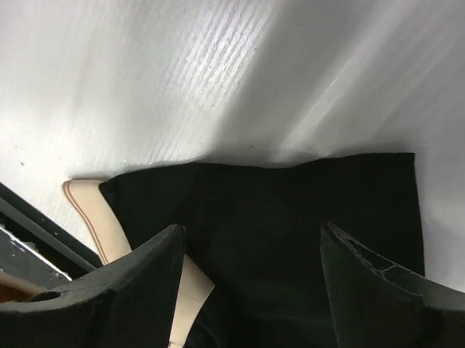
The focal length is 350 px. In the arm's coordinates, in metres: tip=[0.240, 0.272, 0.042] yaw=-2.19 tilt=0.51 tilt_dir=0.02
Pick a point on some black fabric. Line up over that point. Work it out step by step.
Black fabric: at (252, 211)
Where the gripper would land: (270, 198)
Error right in the picture ≈ -0.010 m
Error up in the picture ≈ -0.011 m
Picture right, in the arm's axes = (cos(yaw), sin(yaw)) = (cos(-2.19), sin(-2.19)) = (-0.580, -0.814)
Picture up, in the arm's axes = (-sin(yaw), cos(yaw)) = (0.814, -0.580)
Move = error right × picture right + error up × picture up = -0.010 × (-0.580, -0.814) + (-0.011) × (0.814, -0.580) = (-0.003, 0.015) m
Target = tip + move = (0.240, 0.272) + (-0.003, 0.015) = (0.237, 0.287) m
Length of the move = √((-0.003)² + 0.015²) = 0.015 m
Lined up to begin with (within 0.02 m)? 0.015 < 0.02, so yes
